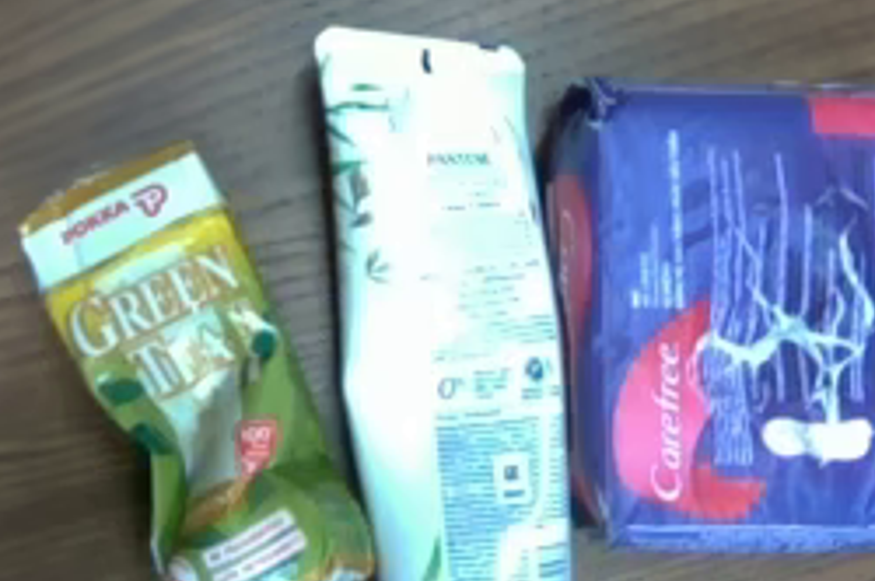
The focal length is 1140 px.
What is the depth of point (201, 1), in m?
0.36
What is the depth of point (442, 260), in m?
0.32
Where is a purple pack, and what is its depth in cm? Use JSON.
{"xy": [761, 204], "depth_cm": 31.3}
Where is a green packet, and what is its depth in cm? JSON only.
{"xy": [145, 281], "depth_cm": 30.1}
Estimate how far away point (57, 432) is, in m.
0.34
